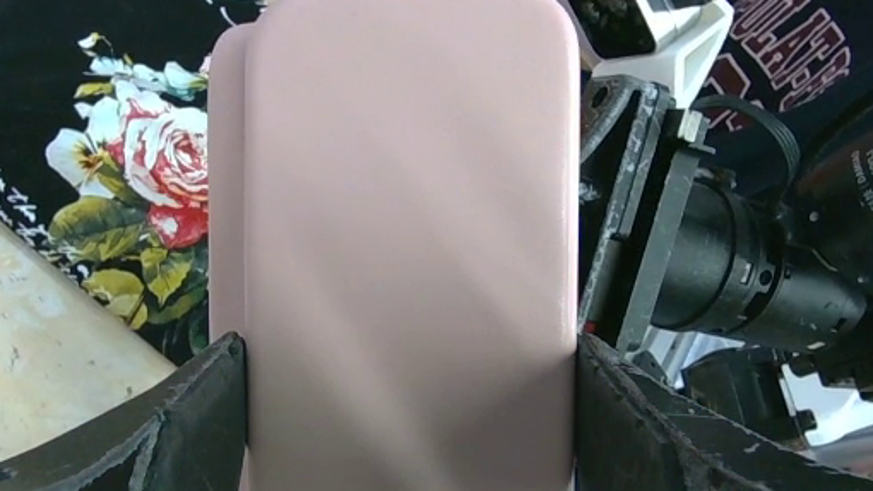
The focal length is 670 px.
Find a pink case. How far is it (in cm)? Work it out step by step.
Position in the image: (394, 120)
Edge pixels: (213, 329), (574, 329)
Size in pixels = 574 − 213 = 361 px
Physical size ≈ 8.0 cm
Depth = focal length × physical size ÷ size in pixels = 670 × 8.0 ÷ 361 = 14.8 cm
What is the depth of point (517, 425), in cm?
13.6
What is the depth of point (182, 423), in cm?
10.1
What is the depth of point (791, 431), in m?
0.44
